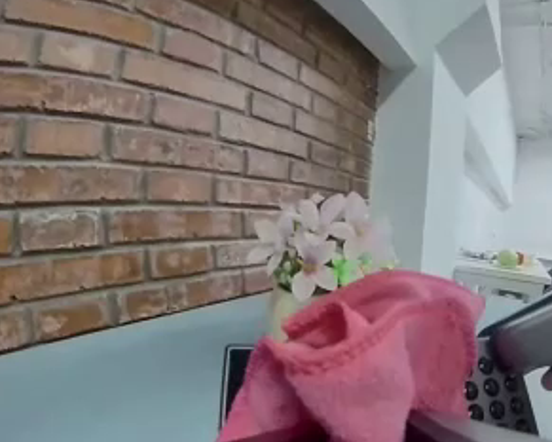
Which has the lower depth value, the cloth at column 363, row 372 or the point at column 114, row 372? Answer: The cloth at column 363, row 372
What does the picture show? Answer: A bunched-up pink cloth is in front of a vase of pale flowers, with a brick wall behind.
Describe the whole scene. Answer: A crumpled pink cloth is in the foreground by the gripper, partly hiding dark objects, one with round black buttons. Behind it are pale pink-white flowers in front of a red-brown brick wall with a light surface below it. On the right are white walls and, farther back, a white table with a few items on it.
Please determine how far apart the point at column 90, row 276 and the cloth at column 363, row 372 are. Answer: 42.0 cm
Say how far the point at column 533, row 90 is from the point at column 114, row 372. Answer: 470.2 cm
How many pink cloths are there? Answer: Just one.
